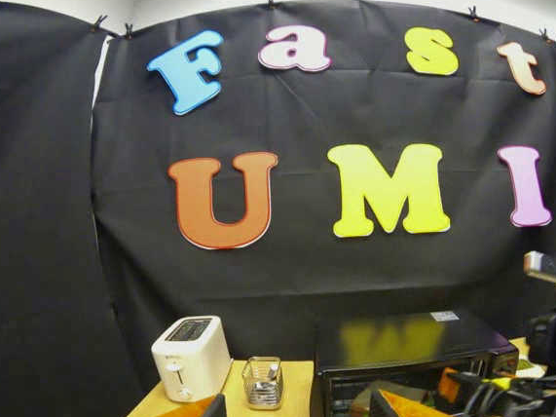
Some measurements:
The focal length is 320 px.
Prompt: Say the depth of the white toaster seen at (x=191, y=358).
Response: About 0.493 meters from the camera.

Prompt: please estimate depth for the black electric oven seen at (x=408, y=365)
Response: About 0.333 meters from the camera.

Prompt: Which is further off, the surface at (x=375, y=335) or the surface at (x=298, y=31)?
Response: I'd go with the surface at (x=298, y=31).

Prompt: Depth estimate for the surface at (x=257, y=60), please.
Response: It's about 0.843 meters away.

